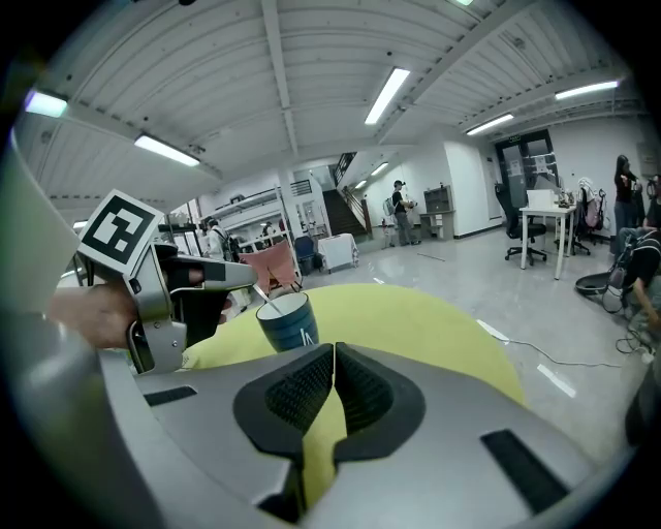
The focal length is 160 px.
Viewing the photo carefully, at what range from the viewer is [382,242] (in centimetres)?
453.5

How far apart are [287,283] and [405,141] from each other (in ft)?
16.486

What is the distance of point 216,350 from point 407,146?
5.652 meters

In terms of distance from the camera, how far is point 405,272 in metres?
2.510

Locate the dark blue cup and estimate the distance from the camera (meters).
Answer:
[291, 324], 0.195 meters

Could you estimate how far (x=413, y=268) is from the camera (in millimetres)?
2590

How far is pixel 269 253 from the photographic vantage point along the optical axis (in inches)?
76.32

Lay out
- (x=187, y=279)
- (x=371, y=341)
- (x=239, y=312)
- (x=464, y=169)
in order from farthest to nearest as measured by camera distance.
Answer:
(x=464, y=169), (x=239, y=312), (x=371, y=341), (x=187, y=279)

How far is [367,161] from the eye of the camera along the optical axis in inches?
178.87

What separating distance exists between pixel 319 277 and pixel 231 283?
313.9 centimetres

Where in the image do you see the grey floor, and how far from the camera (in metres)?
(465,274), 1.856 metres

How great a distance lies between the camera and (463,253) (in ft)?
8.308

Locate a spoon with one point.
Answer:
(264,298)

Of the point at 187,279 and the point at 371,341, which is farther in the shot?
the point at 371,341

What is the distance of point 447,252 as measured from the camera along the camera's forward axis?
2.789m

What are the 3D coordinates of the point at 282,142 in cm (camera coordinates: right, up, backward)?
(-114.9, 283.8, -289.3)

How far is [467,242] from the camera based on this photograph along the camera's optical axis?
3.025m

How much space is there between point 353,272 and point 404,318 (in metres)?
2.847

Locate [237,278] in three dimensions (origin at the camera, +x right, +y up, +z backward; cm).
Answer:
(-10.9, -1.2, -16.2)

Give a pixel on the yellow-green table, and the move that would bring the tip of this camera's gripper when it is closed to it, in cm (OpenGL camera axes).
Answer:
(445, 331), offset (20.0, -5.6, -11.8)

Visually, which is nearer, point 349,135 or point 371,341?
point 371,341
